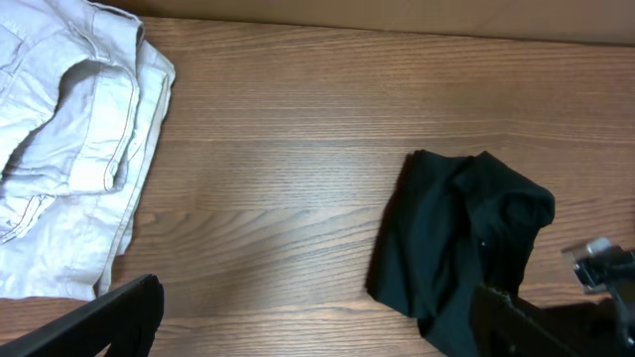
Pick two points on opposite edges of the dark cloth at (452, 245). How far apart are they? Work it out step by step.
Actual size: about 23.2 cm
Edge pixels: (417, 318), (495, 158)
Apparent size = sqrt((495 - 417)^2 + (318 - 158)^2) = 178 px
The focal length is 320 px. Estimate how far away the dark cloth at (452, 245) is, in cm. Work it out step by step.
Distance = focal length * actual size / apparent size = 320 * 23.2 / 178 = 41.7 cm
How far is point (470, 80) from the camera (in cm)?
48.5
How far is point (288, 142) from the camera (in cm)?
42.5
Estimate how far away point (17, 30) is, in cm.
28.1
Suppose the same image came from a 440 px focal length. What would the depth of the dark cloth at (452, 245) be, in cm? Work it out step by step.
Distance = focal length * actual size / apparent size = 440 * 23.2 / 178 = 57.3 cm
